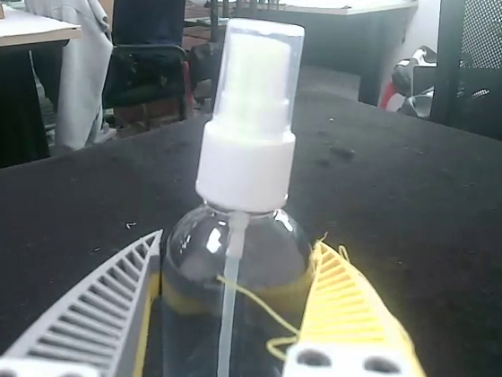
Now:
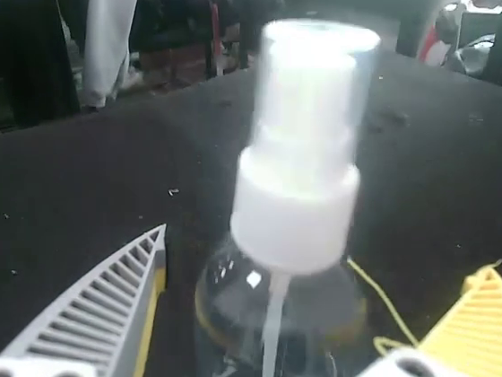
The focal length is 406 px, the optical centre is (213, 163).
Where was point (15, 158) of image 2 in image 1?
out of view
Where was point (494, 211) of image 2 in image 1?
[431, 229]
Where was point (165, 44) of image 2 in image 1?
[138, 99]
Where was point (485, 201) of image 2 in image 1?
[423, 221]
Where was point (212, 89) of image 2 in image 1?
[174, 130]
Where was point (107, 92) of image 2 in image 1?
[79, 146]
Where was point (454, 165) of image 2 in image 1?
[395, 191]
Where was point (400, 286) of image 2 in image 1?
hidden
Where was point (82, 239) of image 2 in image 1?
[39, 270]
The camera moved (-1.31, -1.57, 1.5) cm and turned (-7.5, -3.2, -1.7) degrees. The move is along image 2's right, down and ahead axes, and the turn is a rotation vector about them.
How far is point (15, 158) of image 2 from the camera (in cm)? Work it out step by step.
Match in image 1: out of view, so can't triangulate
Depth ≈ 30.0 cm
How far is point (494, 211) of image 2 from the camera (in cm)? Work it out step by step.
Match in image 1: (431, 229)
Lens distortion: small
Without the rotation = (431, 229) rotated by (7.5, 3.2, 1.7) degrees = (457, 183)
Shift in x = 457 - 494 = -37 px
Pixels from centre = 457 - 213 = 244 px
Depth = (focal length * move right - pixels from centre * move ahead) / shift = (406 * (-1.31) - 244 * 1.5) / (-37) = (-531.86 - 366) / (-37) = -897.86 / (-37) = 24.3 cm
